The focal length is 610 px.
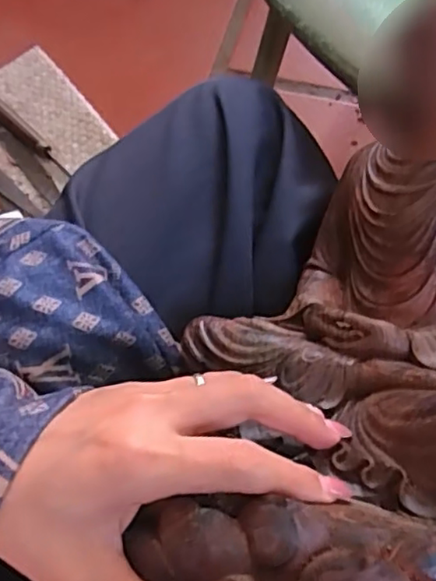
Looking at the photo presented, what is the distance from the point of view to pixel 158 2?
76.3 centimetres

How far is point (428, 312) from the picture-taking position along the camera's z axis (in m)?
0.309

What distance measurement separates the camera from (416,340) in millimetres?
287

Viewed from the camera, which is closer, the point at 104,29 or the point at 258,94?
the point at 258,94

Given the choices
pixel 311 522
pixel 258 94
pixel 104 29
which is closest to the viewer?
pixel 311 522

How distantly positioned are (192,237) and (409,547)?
22.6 cm

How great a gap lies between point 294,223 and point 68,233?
139 mm

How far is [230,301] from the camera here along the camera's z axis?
0.390 meters

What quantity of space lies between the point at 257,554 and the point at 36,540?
0.263 ft

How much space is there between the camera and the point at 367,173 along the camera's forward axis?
34.0 cm

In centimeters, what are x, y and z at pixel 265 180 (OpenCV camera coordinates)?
(3.3, -7.5, 40.6)

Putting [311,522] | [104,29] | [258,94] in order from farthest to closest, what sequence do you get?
[104,29] → [258,94] → [311,522]

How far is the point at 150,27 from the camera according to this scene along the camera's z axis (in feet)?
2.521

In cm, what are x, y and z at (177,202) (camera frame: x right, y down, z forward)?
(-2.4, -5.7, 38.6)

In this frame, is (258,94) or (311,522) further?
(258,94)

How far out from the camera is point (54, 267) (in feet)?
1.179

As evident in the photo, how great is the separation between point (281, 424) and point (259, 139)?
220 millimetres

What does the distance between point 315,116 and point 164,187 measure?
36.6 centimetres

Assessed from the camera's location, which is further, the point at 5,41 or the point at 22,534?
the point at 5,41

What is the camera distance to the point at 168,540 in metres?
0.232

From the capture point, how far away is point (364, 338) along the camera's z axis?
11.65 inches

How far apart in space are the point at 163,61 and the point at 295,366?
1.933ft

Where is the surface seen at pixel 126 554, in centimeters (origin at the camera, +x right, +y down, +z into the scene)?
(-3.3, 9.8, 24.0)
